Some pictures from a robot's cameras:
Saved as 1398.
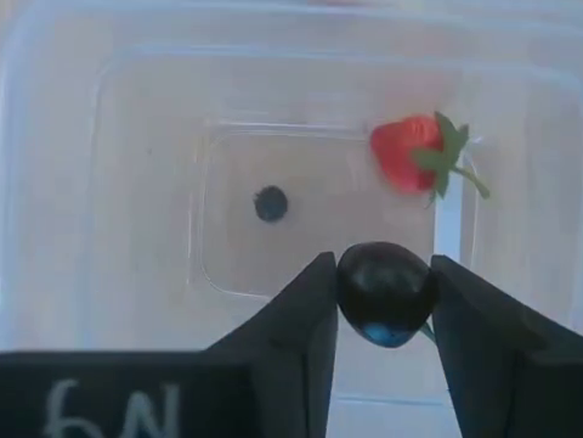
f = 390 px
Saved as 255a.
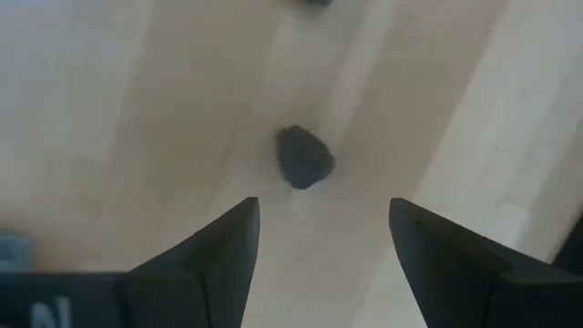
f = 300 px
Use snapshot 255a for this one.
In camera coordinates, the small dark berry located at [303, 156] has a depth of 5.3 inches.
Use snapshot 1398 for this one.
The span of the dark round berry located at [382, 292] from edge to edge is 0.9 inches.
